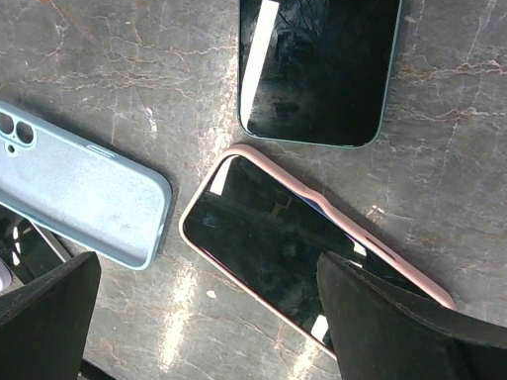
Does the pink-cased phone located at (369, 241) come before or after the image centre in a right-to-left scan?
before
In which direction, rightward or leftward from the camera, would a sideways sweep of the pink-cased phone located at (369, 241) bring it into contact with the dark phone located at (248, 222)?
leftward
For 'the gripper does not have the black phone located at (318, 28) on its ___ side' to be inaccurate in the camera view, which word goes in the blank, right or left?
right
